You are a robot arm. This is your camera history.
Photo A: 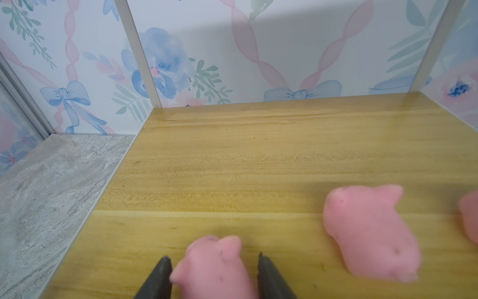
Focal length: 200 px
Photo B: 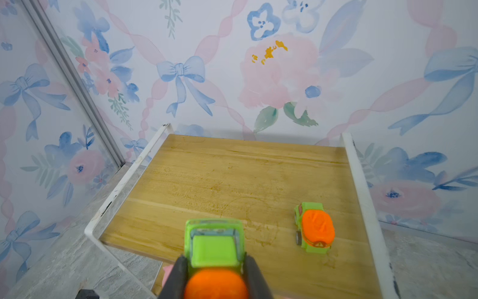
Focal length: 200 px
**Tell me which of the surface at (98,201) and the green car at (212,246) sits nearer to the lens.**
The green car at (212,246)

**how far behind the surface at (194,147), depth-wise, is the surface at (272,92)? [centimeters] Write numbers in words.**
Fifteen centimetres

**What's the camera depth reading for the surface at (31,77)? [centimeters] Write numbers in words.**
Fifty-one centimetres

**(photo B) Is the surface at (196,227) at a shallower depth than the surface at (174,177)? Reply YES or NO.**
YES

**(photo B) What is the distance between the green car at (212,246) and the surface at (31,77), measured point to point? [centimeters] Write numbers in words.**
Seventy-six centimetres

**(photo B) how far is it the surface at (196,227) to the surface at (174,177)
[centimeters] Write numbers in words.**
Twenty-one centimetres

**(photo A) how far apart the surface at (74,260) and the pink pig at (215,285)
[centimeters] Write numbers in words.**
Nine centimetres

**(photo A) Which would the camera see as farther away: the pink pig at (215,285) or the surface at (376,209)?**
The surface at (376,209)

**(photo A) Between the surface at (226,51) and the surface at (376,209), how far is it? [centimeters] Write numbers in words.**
Thirty-six centimetres

